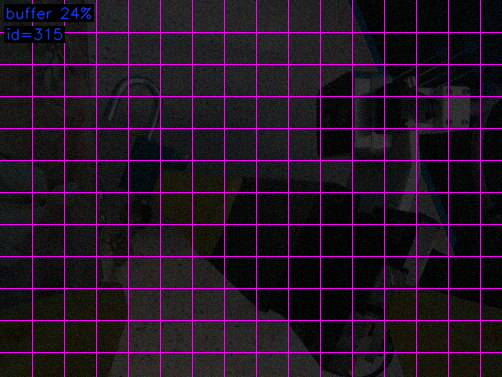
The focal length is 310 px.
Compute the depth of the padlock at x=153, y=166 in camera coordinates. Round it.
13 cm
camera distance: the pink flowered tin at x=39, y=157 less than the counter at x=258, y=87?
yes
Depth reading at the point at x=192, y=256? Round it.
22 cm
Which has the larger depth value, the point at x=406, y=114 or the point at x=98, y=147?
the point at x=98, y=147
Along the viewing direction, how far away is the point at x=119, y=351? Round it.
17 cm
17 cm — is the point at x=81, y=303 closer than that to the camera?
yes
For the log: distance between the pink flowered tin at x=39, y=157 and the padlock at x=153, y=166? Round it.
4 cm
